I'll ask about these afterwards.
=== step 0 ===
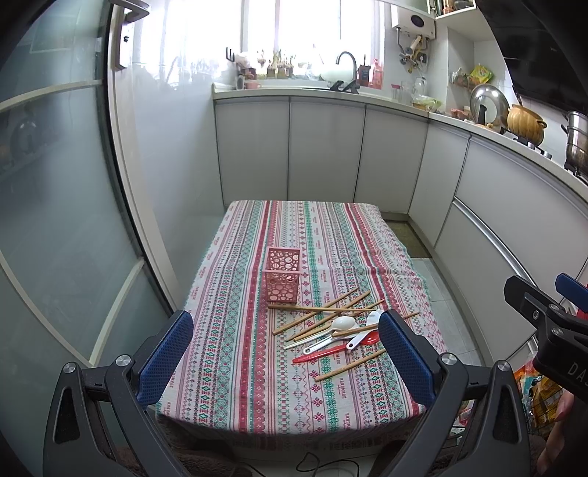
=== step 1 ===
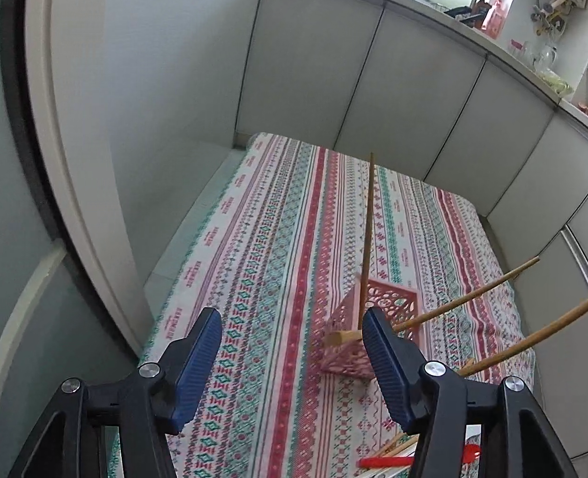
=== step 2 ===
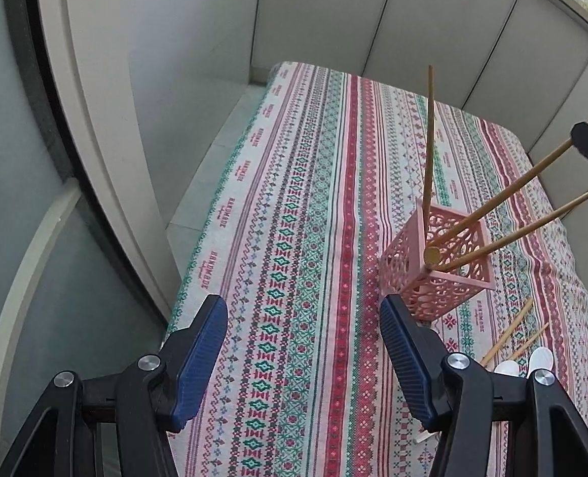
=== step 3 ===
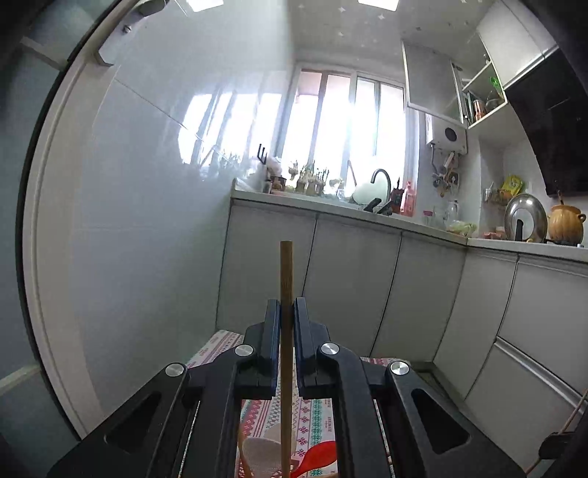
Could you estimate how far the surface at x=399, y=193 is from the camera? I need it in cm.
147.1cm

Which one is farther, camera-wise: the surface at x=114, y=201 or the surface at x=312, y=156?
the surface at x=312, y=156

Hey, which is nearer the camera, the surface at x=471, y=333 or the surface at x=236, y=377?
the surface at x=236, y=377

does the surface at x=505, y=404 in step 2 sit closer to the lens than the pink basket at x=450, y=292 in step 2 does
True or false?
true

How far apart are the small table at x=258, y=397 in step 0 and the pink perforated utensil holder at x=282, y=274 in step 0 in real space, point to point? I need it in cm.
24.0cm

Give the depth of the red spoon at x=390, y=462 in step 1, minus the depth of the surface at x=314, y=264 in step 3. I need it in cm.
-76.9cm

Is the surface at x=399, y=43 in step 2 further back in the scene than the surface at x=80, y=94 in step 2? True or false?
true

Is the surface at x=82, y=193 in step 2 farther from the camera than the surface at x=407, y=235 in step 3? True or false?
false

